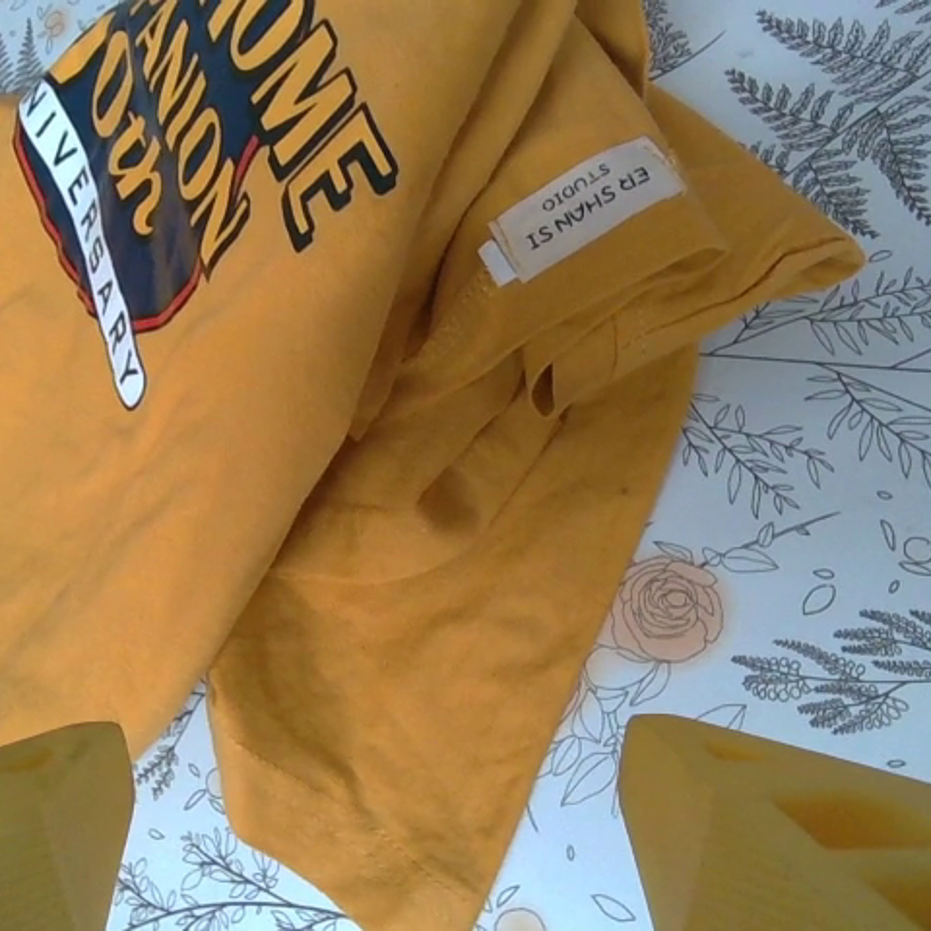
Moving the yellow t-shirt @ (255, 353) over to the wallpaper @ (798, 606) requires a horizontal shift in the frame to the right.
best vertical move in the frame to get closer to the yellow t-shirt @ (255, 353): up
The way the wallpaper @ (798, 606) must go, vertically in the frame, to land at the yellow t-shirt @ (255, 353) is up.
